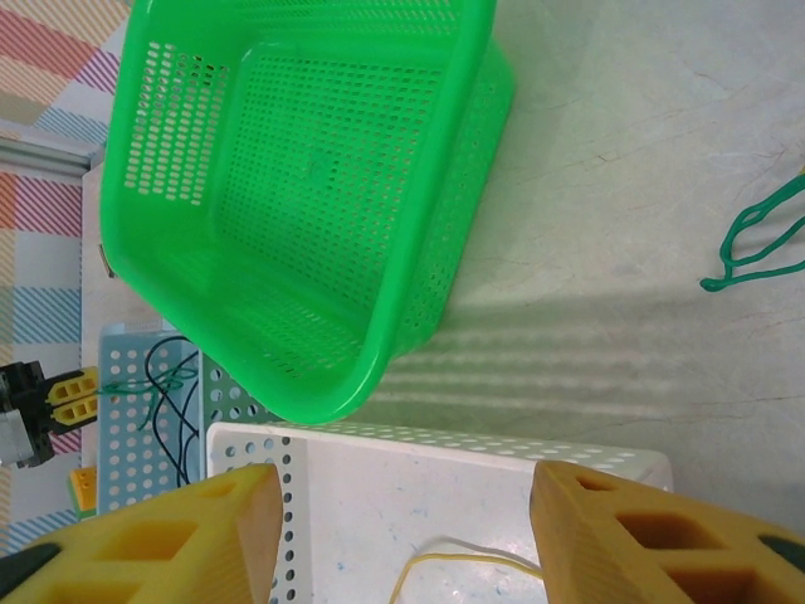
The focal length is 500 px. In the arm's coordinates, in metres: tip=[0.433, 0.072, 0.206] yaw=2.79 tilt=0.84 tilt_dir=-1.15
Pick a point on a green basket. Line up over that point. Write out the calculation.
Green basket: at (299, 154)
Spot straight below the gripper: (645, 402)
Gap right in the picture ≈ -0.254 m
Gap up in the picture ≈ 0.195 m
Picture right, in the arm's axes = (cos(yaw), sin(yaw)) = (cos(2.79), sin(2.79)) = (-0.939, 0.344)
Picture up, in the arm's axes = (-sin(yaw), cos(yaw)) = (-0.344, -0.939)
Move = gap right × picture right + gap up × picture up = -0.254 × (-0.939, 0.344) + 0.195 × (-0.344, -0.939) = (0.171, -0.270) m
New position = tip + move = (0.433, 0.072) + (0.171, -0.270) = (0.604, -0.198) m
Distance to move = √(0.171² + (-0.270)²) = 0.320 m
Lined up already (within 0.02 m)? 0.320 ≥ 0.02, so no
